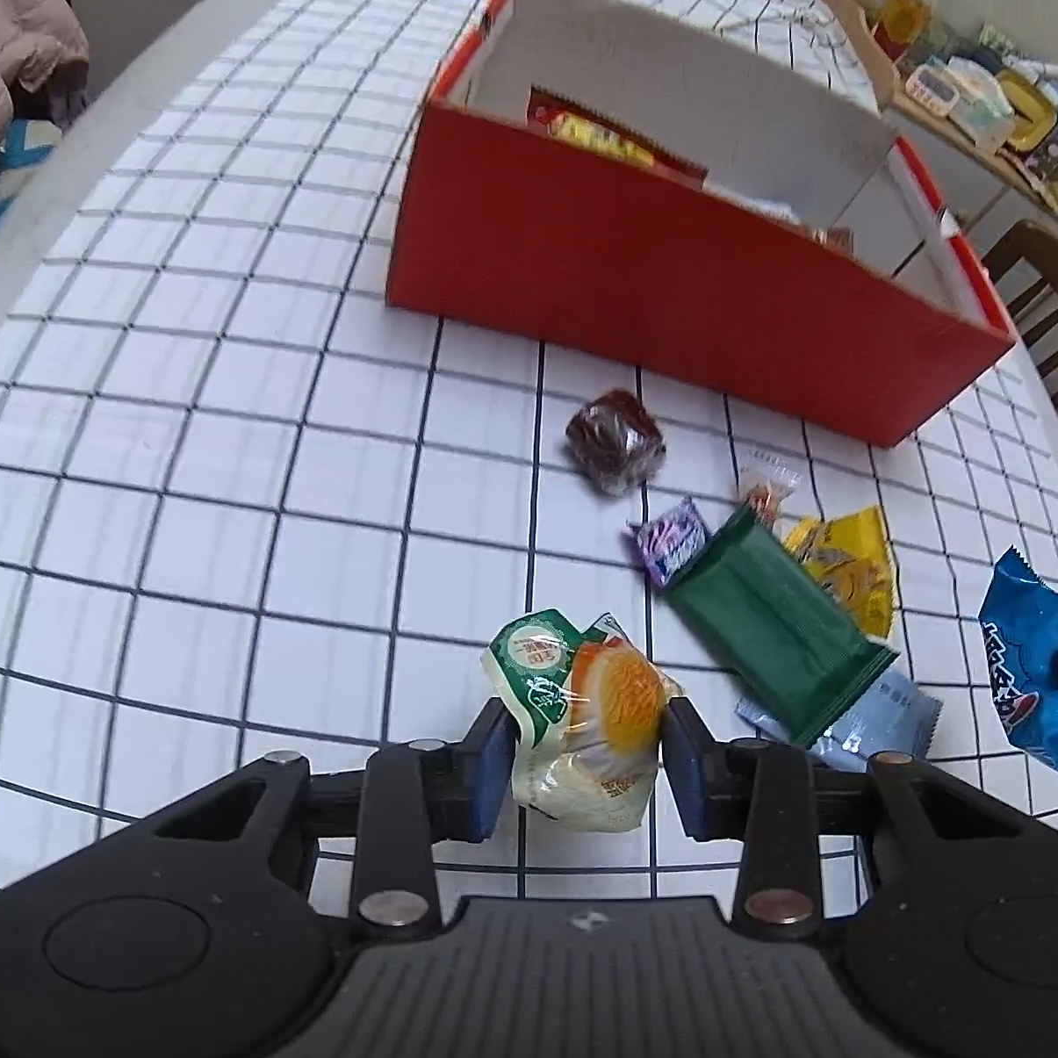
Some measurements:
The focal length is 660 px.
- What is the depth value of the red box at (523, 231)? Give it in cm. Tell me briefly.
- 23.0 cm.
- Which is nearer in depth, the blue packet at (1025, 623) or the green packet at (743, 595)? Tell me briefly.
- The blue packet, I think.
- Could you tell me the width of the green packet at (743, 595)? Give it in cm. Tell me briefly.
- My estimate is 4.7 cm.
